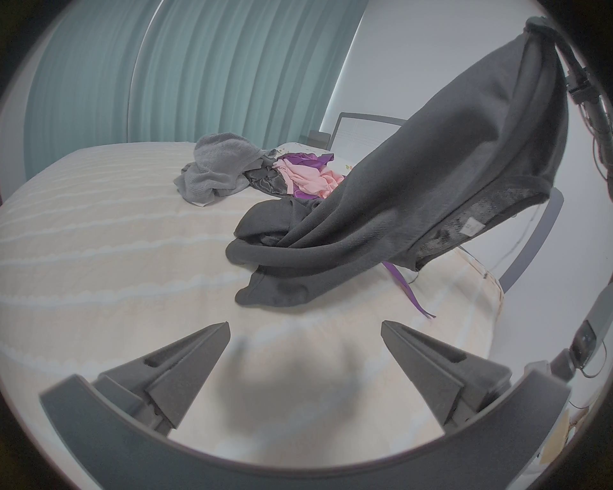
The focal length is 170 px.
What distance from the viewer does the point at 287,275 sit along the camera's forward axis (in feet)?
0.537

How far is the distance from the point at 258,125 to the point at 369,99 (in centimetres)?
92.0

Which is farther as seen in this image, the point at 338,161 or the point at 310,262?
the point at 338,161

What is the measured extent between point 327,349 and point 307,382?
3.8 cm

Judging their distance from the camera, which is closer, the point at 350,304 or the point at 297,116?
the point at 350,304

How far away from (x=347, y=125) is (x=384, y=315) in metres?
1.343

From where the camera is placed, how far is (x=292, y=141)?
1.472 metres

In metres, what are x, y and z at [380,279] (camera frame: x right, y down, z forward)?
(0.122, 0.057, 0.255)

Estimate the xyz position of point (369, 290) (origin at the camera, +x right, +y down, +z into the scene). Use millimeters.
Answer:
(93, 66, 227)

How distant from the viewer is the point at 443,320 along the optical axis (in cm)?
21.1

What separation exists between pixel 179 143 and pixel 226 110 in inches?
22.14

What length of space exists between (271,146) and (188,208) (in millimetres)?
1450

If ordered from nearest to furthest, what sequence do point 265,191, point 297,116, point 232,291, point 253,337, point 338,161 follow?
1. point 253,337
2. point 232,291
3. point 265,191
4. point 338,161
5. point 297,116

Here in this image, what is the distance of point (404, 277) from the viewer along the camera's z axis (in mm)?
280

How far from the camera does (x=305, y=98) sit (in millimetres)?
1202

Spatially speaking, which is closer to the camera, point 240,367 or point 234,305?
point 240,367

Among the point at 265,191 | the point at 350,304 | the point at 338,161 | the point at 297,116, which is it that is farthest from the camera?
the point at 297,116

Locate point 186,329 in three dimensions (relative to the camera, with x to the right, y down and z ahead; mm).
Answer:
(-105, 74, 116)

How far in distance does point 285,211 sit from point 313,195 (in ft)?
0.779

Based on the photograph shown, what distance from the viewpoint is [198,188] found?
0.251 meters

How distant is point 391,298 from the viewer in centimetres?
22.4

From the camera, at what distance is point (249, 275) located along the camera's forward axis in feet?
0.620

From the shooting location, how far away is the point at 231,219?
0.270 meters
